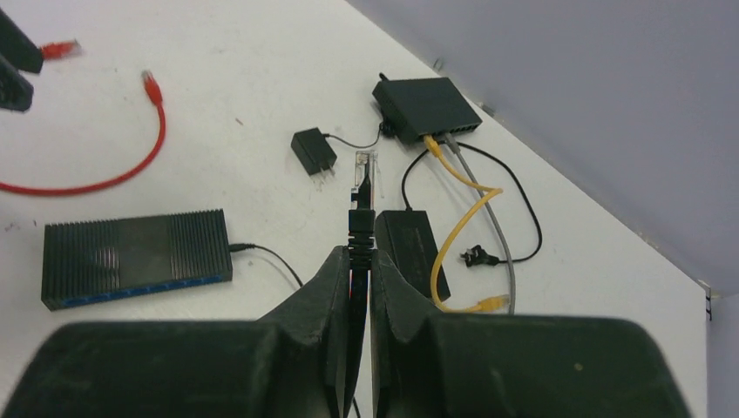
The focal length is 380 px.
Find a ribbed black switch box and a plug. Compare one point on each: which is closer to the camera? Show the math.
Ribbed black switch box: pixel (118, 259), depth ≈ 31.2 cm
Plug: pixel (311, 148), depth ≈ 44.7 cm
Depths: 31.2 < 44.7
Closer to the camera: ribbed black switch box
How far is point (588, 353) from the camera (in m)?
0.032
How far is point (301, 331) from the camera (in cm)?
7.0
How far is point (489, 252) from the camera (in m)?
0.499
